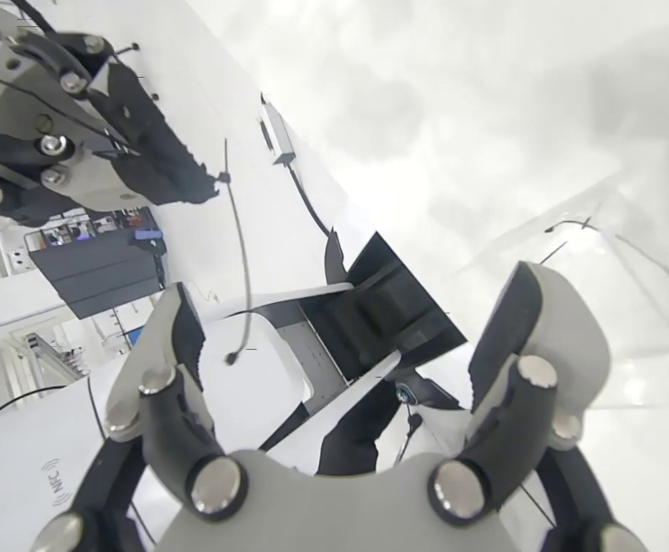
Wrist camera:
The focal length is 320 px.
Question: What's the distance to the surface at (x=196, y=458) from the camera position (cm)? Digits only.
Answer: 6.7

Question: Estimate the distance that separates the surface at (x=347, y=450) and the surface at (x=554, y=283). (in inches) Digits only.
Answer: 38.0

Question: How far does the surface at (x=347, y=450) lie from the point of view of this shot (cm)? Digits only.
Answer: 91.8

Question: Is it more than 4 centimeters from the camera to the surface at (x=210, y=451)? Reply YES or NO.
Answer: YES

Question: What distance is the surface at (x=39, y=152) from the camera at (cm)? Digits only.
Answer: 11.8

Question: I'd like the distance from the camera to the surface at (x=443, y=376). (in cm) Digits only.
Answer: 75.2

